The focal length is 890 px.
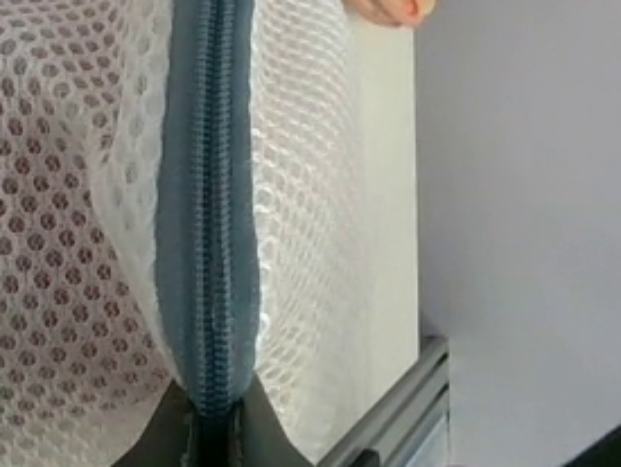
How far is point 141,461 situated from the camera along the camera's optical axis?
100 mm

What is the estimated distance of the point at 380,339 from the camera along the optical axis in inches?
25.25

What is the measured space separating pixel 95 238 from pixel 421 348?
65.4 centimetres

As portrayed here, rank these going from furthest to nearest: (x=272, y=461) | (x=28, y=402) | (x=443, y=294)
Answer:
(x=443, y=294) > (x=28, y=402) > (x=272, y=461)

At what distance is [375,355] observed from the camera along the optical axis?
0.632m

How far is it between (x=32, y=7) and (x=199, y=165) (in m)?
0.048

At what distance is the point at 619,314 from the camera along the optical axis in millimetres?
731

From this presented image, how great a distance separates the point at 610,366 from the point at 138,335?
2.204 feet

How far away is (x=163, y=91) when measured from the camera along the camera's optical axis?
0.121 m

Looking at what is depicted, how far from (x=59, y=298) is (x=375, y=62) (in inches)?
19.29

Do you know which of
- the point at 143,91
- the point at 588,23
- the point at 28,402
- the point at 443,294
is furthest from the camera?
the point at 443,294

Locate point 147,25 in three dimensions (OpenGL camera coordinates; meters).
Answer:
(-0.023, 0.029, -0.124)

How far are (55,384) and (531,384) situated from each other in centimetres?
68.2

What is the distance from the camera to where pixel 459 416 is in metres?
0.810

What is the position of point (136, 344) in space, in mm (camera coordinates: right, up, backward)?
(-28, -18, -138)

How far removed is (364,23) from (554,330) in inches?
12.72

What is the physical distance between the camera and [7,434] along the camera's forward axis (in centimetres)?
14.6

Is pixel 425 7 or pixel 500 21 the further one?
pixel 500 21

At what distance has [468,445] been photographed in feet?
2.671

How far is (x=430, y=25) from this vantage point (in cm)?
73.4

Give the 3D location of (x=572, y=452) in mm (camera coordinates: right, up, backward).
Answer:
(224, -189, -777)

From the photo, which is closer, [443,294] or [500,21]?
[500,21]

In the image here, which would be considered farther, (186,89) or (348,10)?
(348,10)
